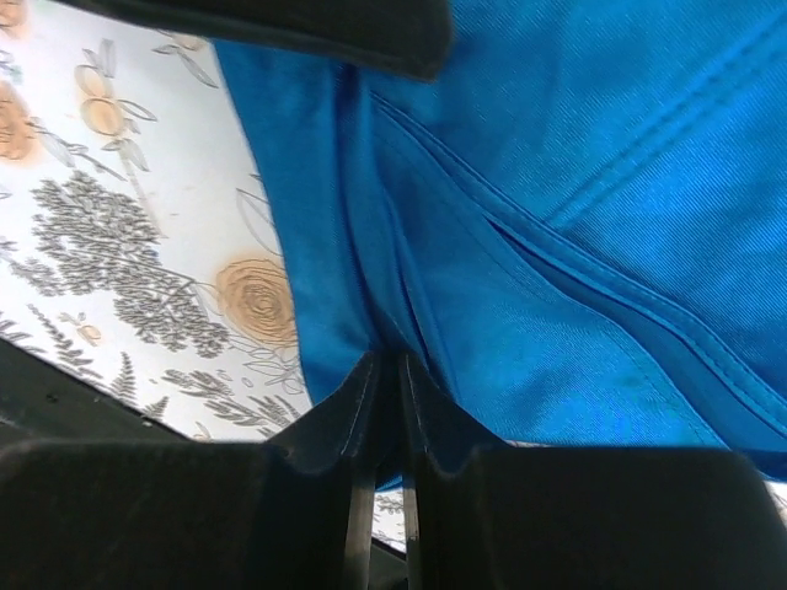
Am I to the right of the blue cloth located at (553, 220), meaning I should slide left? No
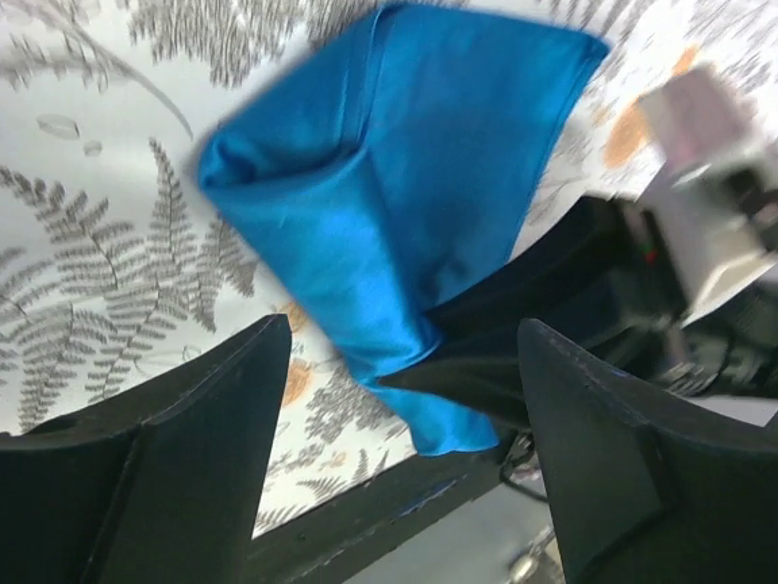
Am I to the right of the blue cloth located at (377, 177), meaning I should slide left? Yes
